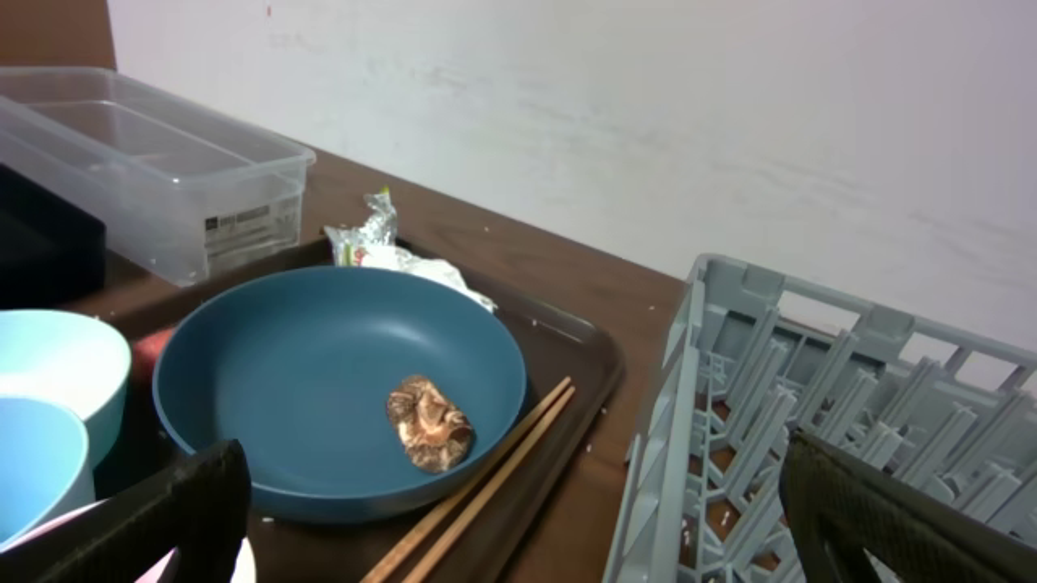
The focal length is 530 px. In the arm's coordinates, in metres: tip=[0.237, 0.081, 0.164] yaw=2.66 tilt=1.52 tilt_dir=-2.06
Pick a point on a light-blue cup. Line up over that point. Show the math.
Light-blue cup: pixel (44, 442)
Where the gripper would land: below the picture
Error right in the picture ≈ -0.164 m
Error up in the picture ≈ 0.078 m
Picture right, in the arm's axes = (cos(yaw), sin(yaw)) = (cos(2.66), sin(2.66)) = (-0.886, 0.463)
Picture up, in the arm's axes = (-sin(yaw), cos(yaw)) = (-0.463, -0.886)
Move = error right × picture right + error up × picture up = -0.164 × (-0.886, 0.463) + 0.078 × (-0.463, -0.886) = (0.109, -0.145) m
Goal = tip + move = (0.237, 0.081) + (0.109, -0.145) = (0.346, -0.064) m
Length of the move = √(0.109² + (-0.145)²) = 0.181 m
Lined up before the move (within 0.02 m)? 0.181 ≥ 0.02, so no
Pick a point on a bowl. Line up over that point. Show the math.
Bowl: pixel (285, 361)
Where the gripper would land: below the picture
Error right in the picture ≈ -0.128 m
Error up in the picture ≈ 0.217 m
Picture right, in the arm's axes = (cos(yaw), sin(yaw)) = (cos(2.66), sin(2.66)) = (-0.886, 0.463)
Picture up, in the arm's axes = (-sin(yaw), cos(yaw)) = (-0.463, -0.886)
Move = error right × picture right + error up × picture up = -0.128 × (-0.886, 0.463) + 0.217 × (-0.463, -0.886) = (0.013, -0.252) m
Goal = tip + move = (0.237, 0.081) + (0.013, -0.252) = (0.250, -0.171) m
Length of the move = √(0.013² + (-0.252)²) = 0.252 m
Lined up before the move (within 0.02 m)? 0.252 ≥ 0.02, so no
